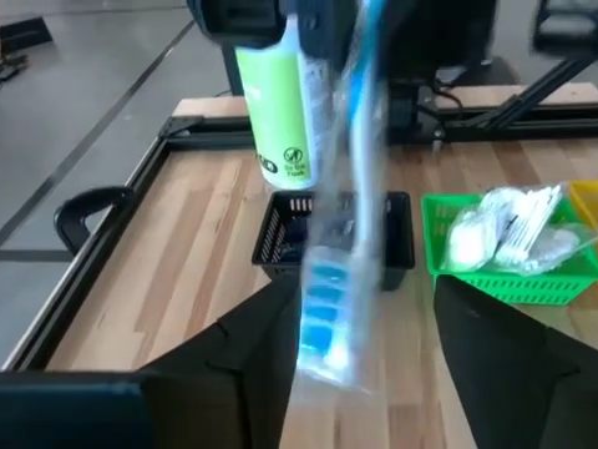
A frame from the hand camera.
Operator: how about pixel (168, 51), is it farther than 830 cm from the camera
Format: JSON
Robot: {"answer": false}
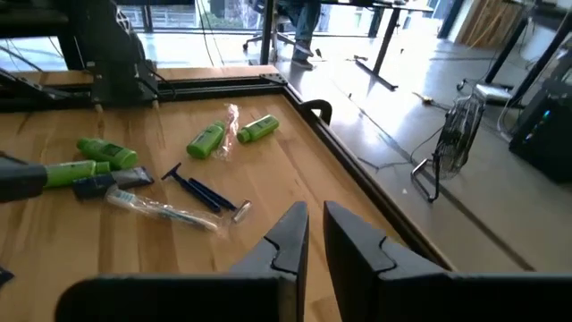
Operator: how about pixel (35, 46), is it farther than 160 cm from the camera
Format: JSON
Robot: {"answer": true}
